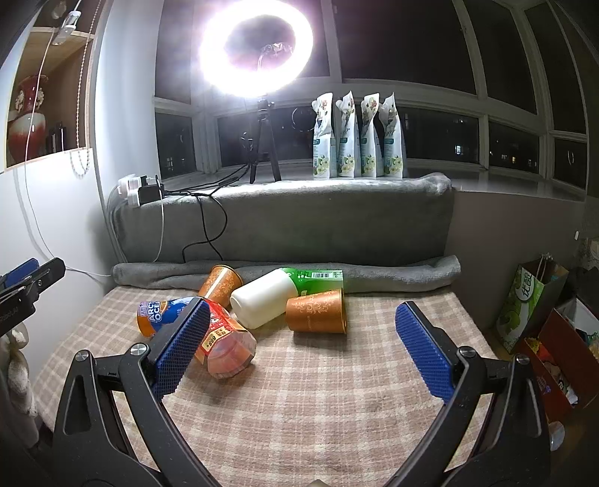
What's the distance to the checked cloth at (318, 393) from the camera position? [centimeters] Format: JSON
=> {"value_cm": 23.3}
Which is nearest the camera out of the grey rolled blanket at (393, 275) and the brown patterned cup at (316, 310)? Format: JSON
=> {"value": "brown patterned cup"}
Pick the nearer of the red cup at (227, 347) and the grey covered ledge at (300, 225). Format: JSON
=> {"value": "red cup"}
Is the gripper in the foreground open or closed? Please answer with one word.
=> Open
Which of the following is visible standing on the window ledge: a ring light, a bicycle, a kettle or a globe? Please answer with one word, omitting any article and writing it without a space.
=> Ringlight
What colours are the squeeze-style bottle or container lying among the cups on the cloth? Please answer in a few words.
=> White and green
